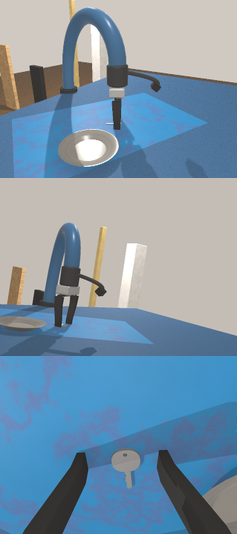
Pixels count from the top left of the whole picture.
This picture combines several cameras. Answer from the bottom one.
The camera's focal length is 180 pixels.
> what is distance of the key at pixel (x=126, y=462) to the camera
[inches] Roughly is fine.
Approx. 7 inches
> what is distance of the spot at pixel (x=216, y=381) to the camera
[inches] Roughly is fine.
Approx. 5 inches
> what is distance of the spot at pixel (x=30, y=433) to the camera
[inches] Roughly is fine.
Approx. 6 inches
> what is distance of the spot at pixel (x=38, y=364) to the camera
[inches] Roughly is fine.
Approx. 5 inches
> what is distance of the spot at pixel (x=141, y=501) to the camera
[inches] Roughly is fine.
Approx. 8 inches
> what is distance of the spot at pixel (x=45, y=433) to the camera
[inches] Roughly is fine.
Approx. 6 inches
